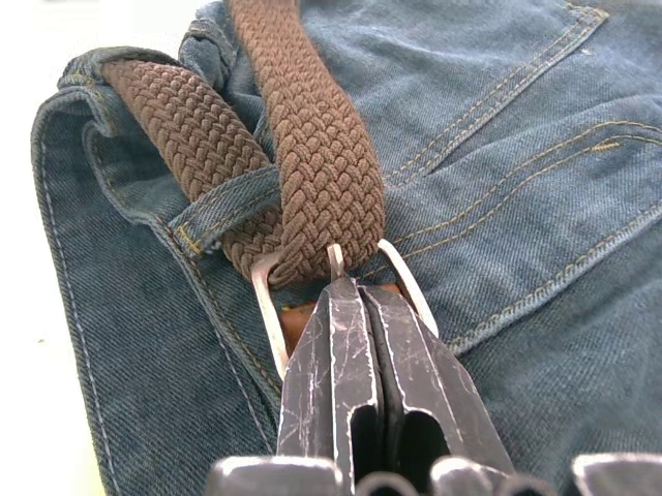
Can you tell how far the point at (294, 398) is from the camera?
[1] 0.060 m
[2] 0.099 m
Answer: 1
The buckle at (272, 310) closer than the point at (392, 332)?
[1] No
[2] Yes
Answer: 1
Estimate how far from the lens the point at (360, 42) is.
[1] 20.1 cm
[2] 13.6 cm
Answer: 1
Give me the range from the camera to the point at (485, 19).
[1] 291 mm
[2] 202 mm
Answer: 2
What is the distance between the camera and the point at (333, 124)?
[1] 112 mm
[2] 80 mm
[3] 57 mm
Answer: 1
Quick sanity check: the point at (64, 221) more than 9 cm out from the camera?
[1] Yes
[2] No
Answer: 1
